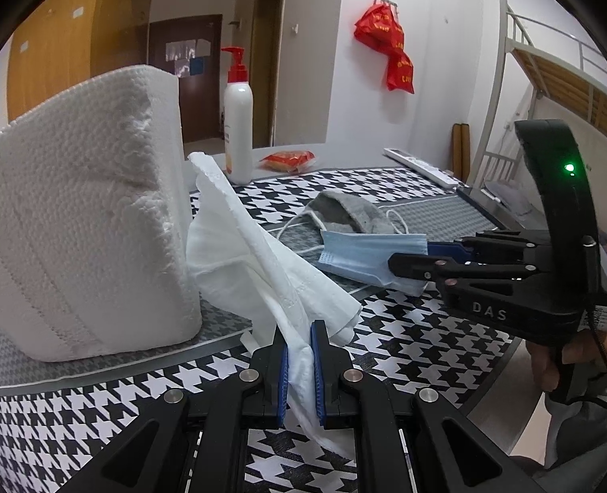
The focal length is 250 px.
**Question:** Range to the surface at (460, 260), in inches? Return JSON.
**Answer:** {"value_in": 6.4}

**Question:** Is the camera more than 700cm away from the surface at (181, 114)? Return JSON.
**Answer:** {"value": false}

